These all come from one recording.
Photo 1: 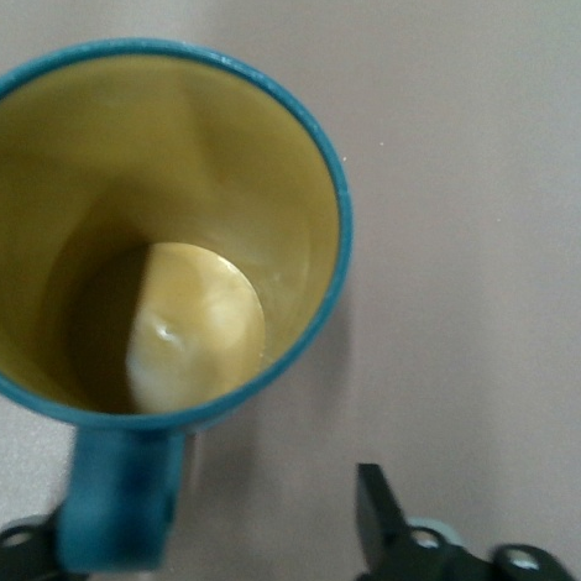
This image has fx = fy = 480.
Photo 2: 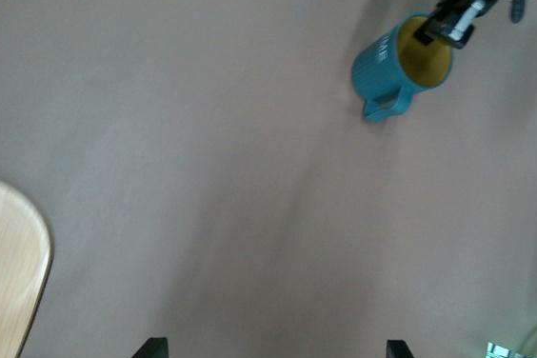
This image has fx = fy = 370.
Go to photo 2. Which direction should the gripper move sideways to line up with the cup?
right
